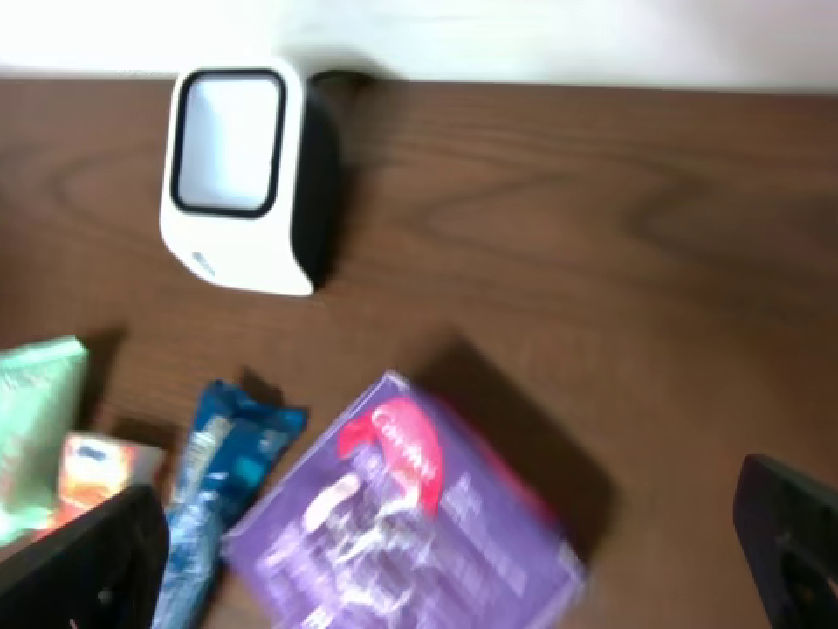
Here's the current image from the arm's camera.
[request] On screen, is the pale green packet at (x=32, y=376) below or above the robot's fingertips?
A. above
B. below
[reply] A
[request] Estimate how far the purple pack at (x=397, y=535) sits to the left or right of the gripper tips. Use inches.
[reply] Left 0.6 in.
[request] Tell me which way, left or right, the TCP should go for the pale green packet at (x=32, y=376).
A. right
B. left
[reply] B
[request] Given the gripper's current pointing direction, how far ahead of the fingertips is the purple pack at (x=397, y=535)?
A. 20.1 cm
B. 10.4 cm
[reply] B
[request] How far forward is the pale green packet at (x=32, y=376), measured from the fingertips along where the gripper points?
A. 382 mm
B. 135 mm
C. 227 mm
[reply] C
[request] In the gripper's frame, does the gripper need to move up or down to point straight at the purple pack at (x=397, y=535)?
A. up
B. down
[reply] B
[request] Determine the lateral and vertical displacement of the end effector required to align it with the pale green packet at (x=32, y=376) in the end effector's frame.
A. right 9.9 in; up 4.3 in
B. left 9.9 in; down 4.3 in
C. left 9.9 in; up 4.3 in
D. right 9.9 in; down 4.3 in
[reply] B
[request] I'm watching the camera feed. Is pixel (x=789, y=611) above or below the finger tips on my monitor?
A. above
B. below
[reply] B
